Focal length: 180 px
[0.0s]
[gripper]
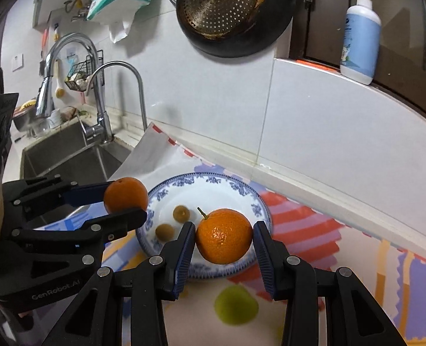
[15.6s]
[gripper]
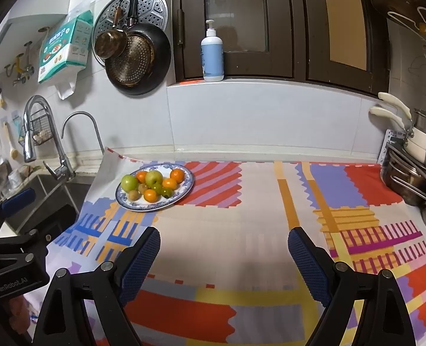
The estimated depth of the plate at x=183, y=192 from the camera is 0.43m.
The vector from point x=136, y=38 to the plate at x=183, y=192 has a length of 0.44m.
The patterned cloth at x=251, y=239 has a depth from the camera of 0.31m.
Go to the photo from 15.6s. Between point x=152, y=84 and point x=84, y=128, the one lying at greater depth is point x=84, y=128.
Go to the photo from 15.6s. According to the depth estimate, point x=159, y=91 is 0.48m from the camera.
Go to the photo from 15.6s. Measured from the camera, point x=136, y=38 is 0.36m away.
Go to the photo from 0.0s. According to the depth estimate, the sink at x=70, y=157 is 0.47m from the camera.
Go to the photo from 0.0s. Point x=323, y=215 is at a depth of 0.28m.
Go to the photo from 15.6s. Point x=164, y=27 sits 0.37m from the camera.
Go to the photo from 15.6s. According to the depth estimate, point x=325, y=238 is 0.28m from the camera.
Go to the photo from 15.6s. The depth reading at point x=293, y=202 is 0.39m.
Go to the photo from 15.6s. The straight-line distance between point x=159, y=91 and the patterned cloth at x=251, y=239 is 0.46m.
